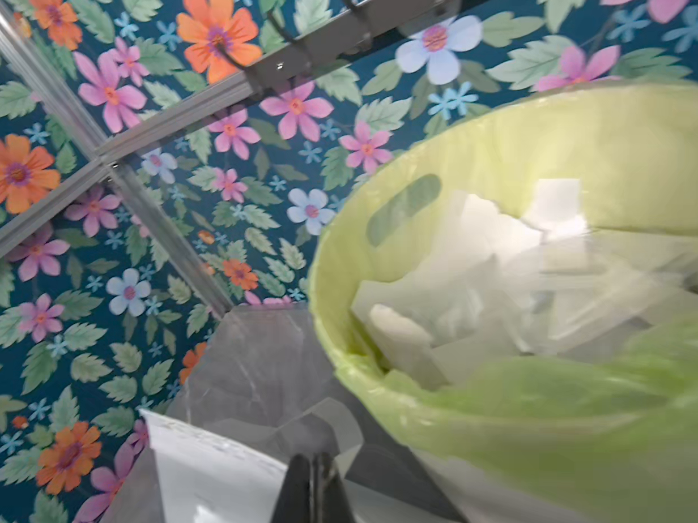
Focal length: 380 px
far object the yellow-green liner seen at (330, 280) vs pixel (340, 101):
Pixel (340, 101)
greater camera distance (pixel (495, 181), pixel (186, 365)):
Pixel (186, 365)
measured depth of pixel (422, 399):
16.7 cm
